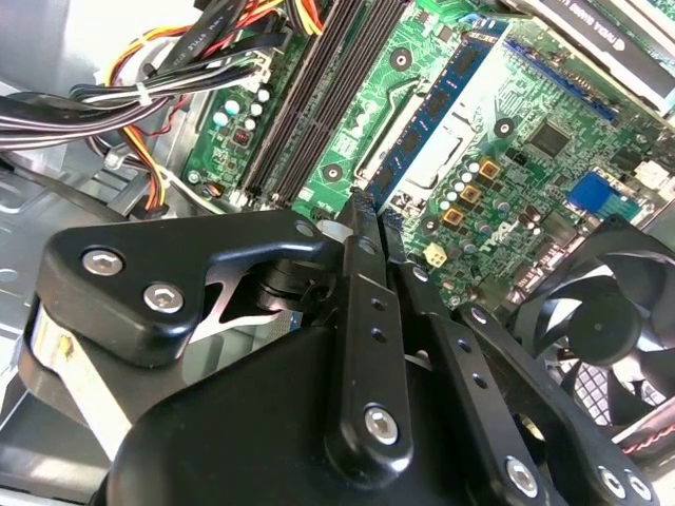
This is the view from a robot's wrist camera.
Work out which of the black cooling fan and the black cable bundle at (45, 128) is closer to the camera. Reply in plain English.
Of the two, the black cooling fan and the black cable bundle at (45, 128), the one nearest the camera is the black cable bundle.
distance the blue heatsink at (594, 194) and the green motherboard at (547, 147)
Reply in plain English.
The distance from the blue heatsink at (594, 194) to the green motherboard at (547, 147) is 1.8 in.
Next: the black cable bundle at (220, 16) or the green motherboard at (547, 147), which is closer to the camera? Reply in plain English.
Out of the black cable bundle at (220, 16) and the green motherboard at (547, 147), closest to the camera is the black cable bundle.
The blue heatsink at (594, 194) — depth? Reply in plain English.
In camera coordinates, the blue heatsink at (594, 194) has a depth of 10.4 in.
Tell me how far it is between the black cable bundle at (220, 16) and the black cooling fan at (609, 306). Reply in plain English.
Straight-line distance, the black cable bundle at (220, 16) to the black cooling fan at (609, 306): 8.6 in.
